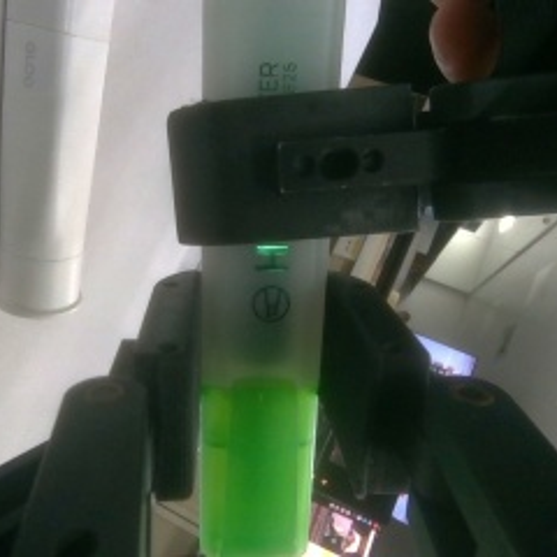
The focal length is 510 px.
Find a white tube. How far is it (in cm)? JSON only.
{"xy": [56, 29], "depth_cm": 11.7}
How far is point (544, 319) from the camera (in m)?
3.568
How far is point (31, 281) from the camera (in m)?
0.142
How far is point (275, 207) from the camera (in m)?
0.070
